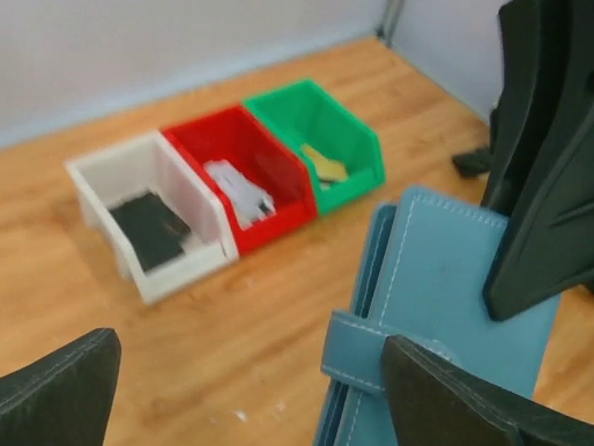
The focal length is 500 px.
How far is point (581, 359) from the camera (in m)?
0.569
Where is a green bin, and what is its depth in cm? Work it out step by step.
Location: (361, 147)
Opposite edges: (286, 85), (362, 195)
Size in pixels = √((362 − 286)² + (195 − 85)²) = 134 px
Actual size ≈ 18.8 cm
Depth = focal length × actual size / size in pixels = 500 × 18.8 / 134 = 70.1 cm
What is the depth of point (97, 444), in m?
0.141
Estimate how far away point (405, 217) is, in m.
0.157
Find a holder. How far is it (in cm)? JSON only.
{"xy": [442, 309], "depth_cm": 16.4}
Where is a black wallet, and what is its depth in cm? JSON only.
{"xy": [153, 227], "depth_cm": 58.9}
